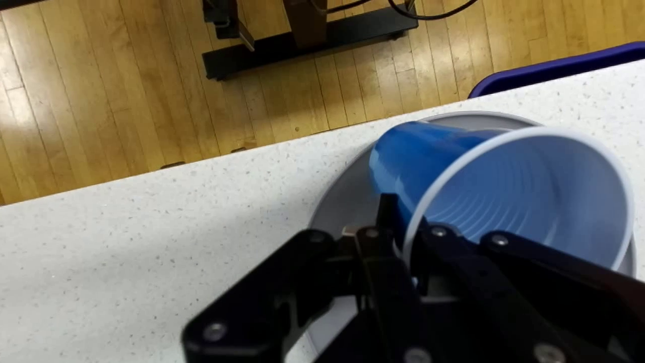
Tell me how far into the scene point (498, 57) sits, measured from the camera.
Answer:
approximately 43.9 in
need distance point (302, 105) to point (498, 57)
Answer:
approximately 24.1 in
How far from the camera would you say point (24, 49) is?
Answer:
approximately 43.2 in
What's the range from the camera to point (120, 133)?
Answer:
approximately 44.6 in
Given point (302, 105) and point (7, 212), return the one closer to the camera.
Answer:
point (7, 212)
For this image, determine the depth of point (127, 45).
Answer:
approximately 43.2 in
From the camera's point of view, is point (91, 44) more than 90 in away?
Answer:
no
